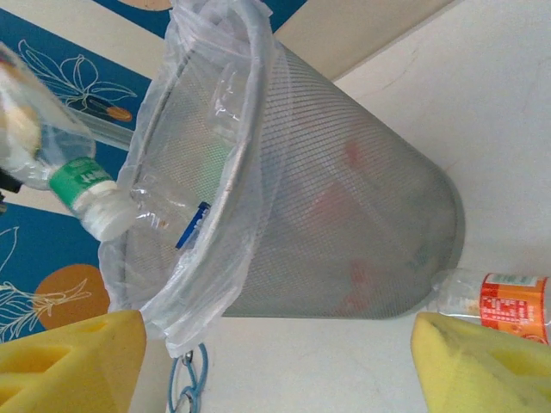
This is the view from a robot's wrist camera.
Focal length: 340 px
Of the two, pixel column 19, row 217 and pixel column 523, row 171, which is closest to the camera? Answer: pixel column 523, row 171
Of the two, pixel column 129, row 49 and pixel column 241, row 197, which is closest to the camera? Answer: pixel column 241, row 197
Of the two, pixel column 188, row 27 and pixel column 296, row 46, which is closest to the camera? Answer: pixel column 188, row 27
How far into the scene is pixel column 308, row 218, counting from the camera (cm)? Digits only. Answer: 23.0
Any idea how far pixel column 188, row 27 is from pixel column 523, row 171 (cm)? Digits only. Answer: 34.6
